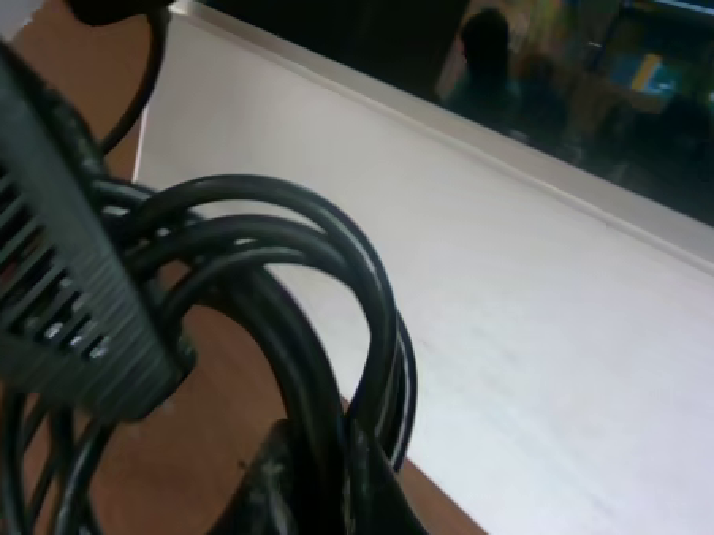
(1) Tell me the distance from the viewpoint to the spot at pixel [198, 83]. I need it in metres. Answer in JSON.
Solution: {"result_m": 0.862}
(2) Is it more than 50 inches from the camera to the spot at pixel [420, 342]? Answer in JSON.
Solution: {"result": false}
